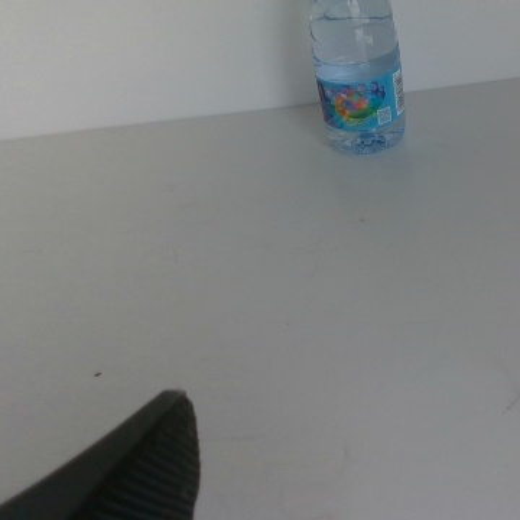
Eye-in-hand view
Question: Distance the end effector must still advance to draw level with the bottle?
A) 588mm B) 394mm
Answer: B

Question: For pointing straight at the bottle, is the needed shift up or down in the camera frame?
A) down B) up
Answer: B

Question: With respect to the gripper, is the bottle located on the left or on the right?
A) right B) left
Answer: B

